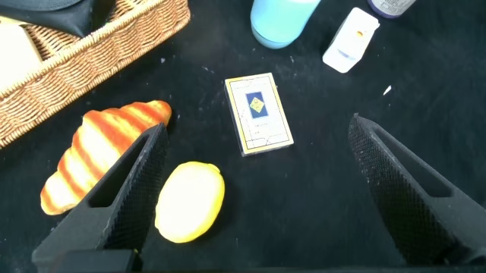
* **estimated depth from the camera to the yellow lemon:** 21.9 cm
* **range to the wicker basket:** 24.5 cm
